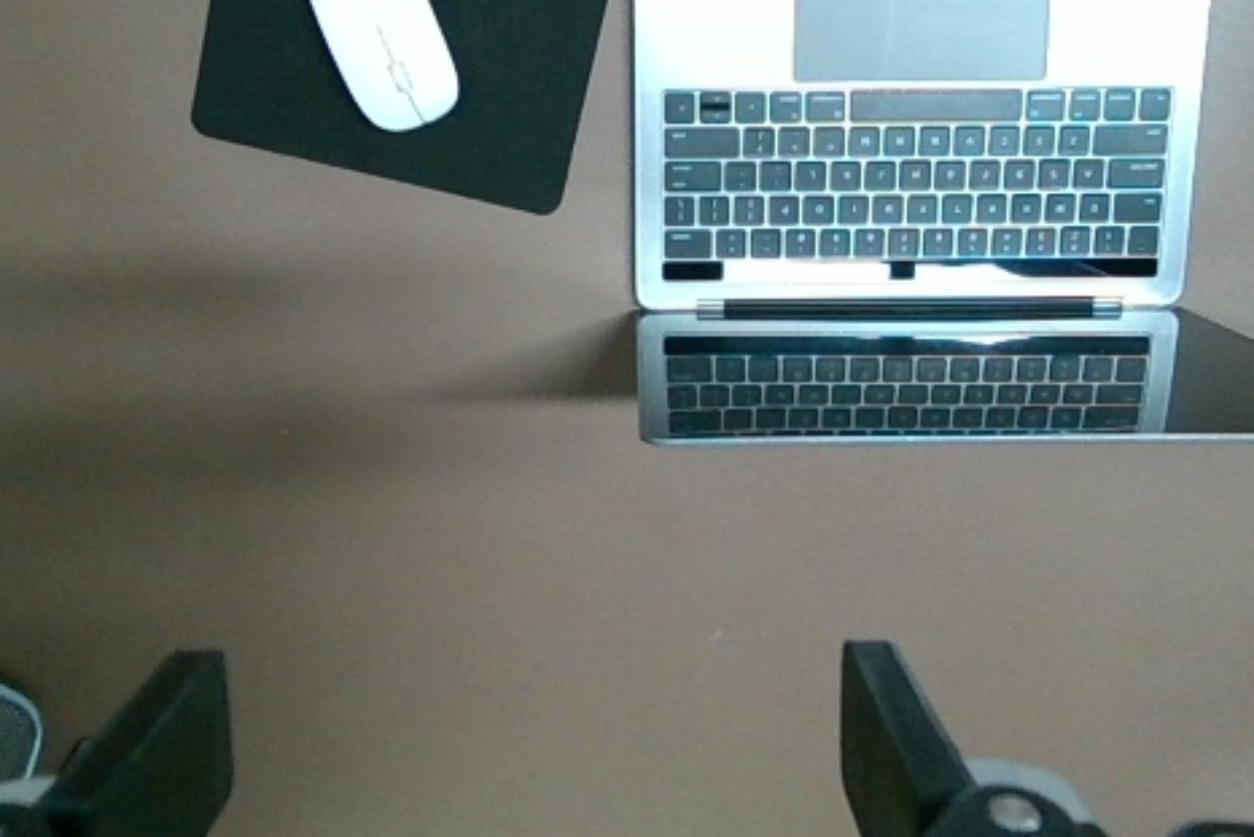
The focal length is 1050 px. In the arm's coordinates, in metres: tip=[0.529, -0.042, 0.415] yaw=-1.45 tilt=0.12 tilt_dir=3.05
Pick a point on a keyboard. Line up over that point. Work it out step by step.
Keyboard: pixel (900, 176)
Spot straight below the gripper: (605, 236)
Gap right in the picture ≈ 0.159 m
Gap up in the picture ≈ 0.032 m
Picture right, in the arm's axes = (cos(yaw), sin(yaw)) = (cos(-1.45), sin(-1.45)) = (0.121, -0.993)
Picture up, in the arm's axes = (-sin(yaw), cos(yaw)) = (0.993, 0.121)
Move = gap right * picture right + gap up * picture up = 0.159 * (0.121, -0.993) + 0.032 * (0.993, 0.121) = (0.051, -0.154) m
Target = tip + move = (0.529, -0.042) + (0.051, -0.154) = (0.580, -0.196) m
Distance to move = sqrt(0.051^2 + (-0.154)^2) = 0.162 m
Lined up already (within 0.02 m)? 0.162 >= 0.02, so no
